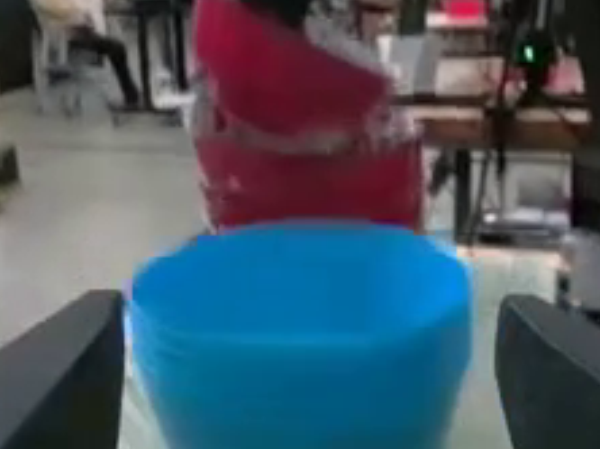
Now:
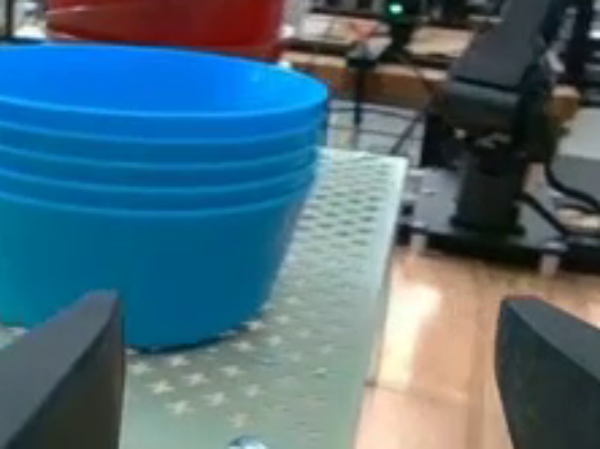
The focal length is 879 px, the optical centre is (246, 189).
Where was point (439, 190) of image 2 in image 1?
[593, 261]
